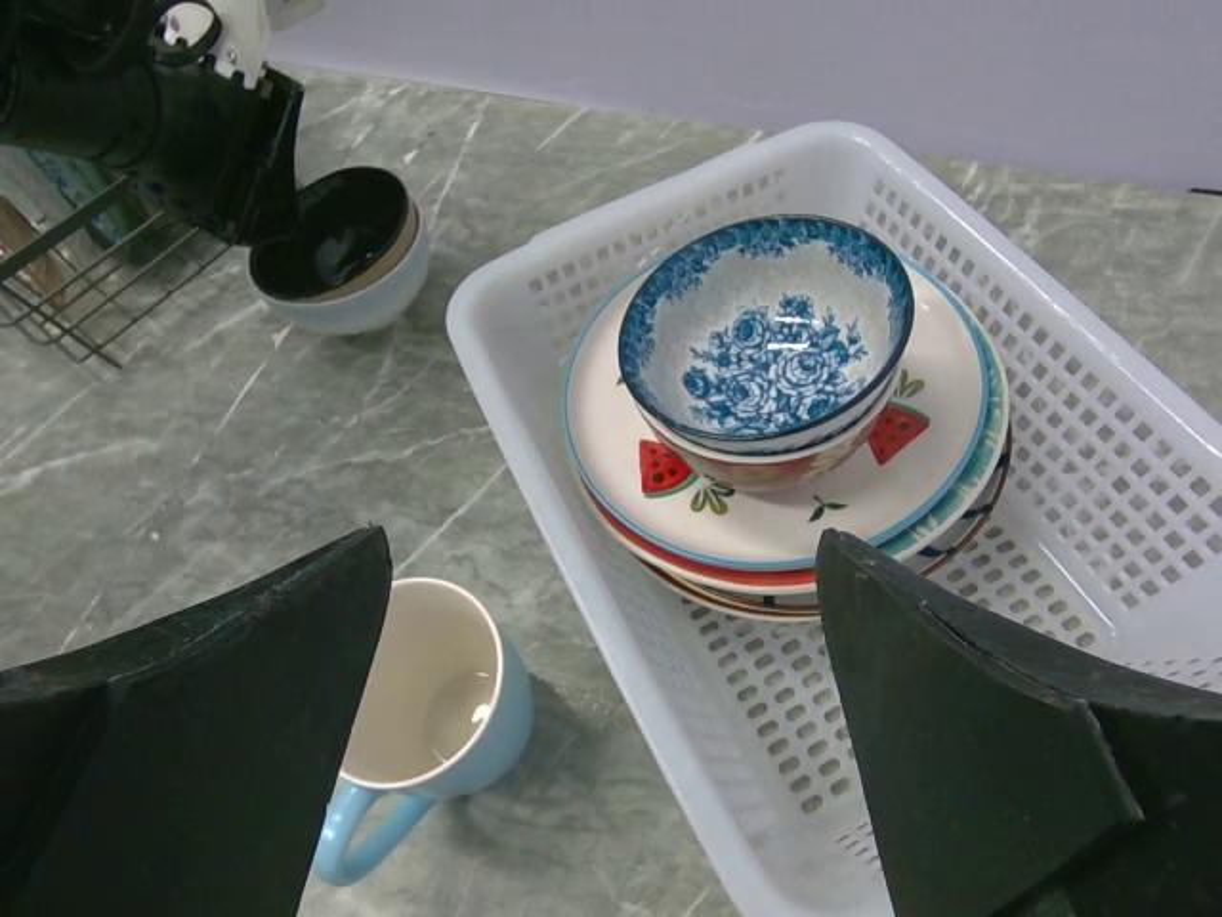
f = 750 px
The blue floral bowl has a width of 117 millimetres.
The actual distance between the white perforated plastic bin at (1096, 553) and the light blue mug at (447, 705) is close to 331 millimetres.
